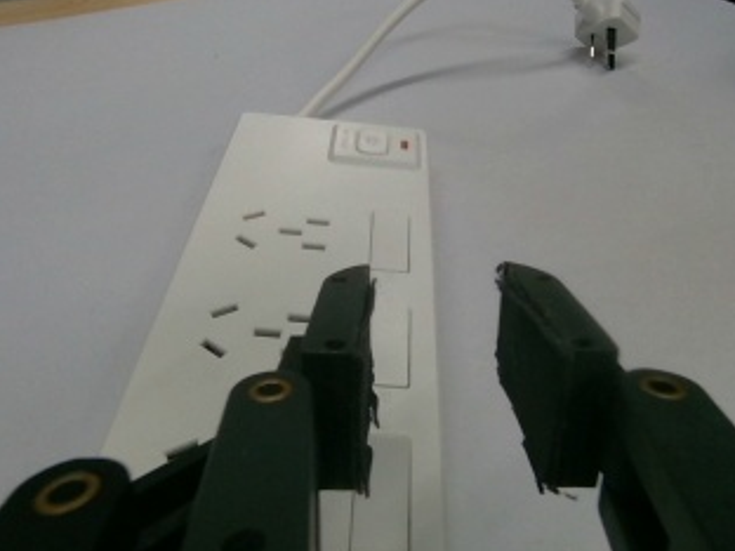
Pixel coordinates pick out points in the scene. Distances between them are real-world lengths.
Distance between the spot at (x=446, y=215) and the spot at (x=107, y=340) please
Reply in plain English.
I'd say 14.5 cm.

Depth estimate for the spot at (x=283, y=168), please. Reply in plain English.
Approximately 20.7 cm.

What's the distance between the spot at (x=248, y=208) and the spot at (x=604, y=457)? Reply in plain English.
Approximately 14.9 cm.

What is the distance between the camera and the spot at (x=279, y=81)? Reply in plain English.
Somewhere near 30.4 cm.

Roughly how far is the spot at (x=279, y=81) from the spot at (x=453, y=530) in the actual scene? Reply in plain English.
25.8 cm or so.

